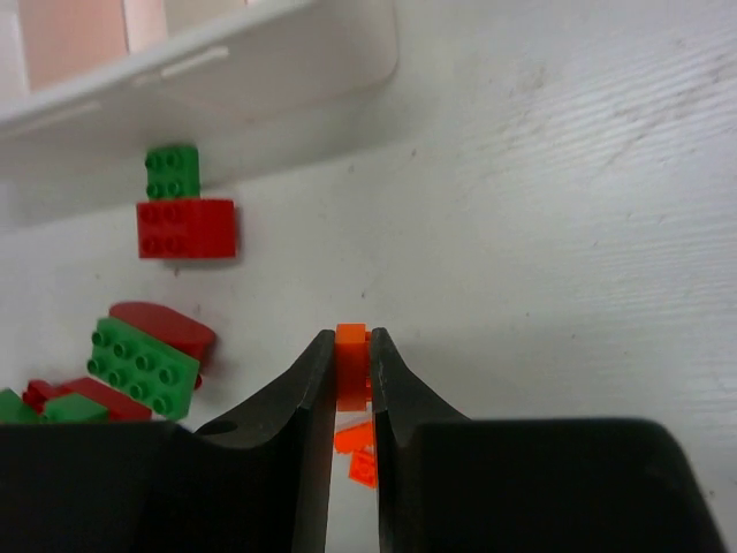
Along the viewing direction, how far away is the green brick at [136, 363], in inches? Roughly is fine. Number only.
9
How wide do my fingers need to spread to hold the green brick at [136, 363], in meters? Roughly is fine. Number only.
0.03
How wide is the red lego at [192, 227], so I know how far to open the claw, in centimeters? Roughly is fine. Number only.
3
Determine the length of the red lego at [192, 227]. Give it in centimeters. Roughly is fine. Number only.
5
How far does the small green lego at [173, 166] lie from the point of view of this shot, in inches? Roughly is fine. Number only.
10
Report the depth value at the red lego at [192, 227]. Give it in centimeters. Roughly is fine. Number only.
24
